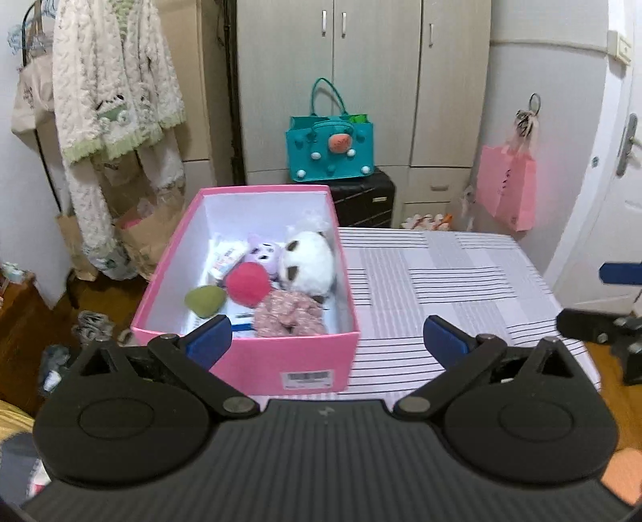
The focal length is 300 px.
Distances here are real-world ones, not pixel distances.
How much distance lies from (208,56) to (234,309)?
1.14 meters

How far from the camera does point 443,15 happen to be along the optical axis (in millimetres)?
865

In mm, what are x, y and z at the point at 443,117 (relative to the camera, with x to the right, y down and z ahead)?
(518, -564, 1143)

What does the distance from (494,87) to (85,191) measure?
5.328 ft

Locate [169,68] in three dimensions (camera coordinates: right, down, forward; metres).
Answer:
(-0.569, -0.663, 0.855)

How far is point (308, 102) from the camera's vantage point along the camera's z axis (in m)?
1.04

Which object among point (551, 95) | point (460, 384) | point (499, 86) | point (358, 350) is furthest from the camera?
point (499, 86)

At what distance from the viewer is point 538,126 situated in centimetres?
80.9

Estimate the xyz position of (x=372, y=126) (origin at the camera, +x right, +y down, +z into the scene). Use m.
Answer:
(0.165, -0.411, 0.949)

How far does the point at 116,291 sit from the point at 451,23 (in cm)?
199.0

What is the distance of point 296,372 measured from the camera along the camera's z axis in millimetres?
262

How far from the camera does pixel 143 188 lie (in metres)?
1.18

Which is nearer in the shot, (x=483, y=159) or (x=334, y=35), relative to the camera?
(x=334, y=35)

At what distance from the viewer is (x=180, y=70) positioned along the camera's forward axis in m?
0.96

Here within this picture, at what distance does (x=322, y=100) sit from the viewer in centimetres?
104.4

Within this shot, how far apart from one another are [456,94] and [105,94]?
1318 mm

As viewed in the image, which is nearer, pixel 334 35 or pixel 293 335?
pixel 293 335

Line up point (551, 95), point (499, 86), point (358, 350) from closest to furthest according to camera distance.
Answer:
point (358, 350) → point (551, 95) → point (499, 86)

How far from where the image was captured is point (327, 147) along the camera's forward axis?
96.8 cm

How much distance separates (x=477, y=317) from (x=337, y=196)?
731 millimetres

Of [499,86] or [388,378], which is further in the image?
[499,86]

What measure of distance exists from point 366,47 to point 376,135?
0.37m

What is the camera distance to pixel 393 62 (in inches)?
38.66
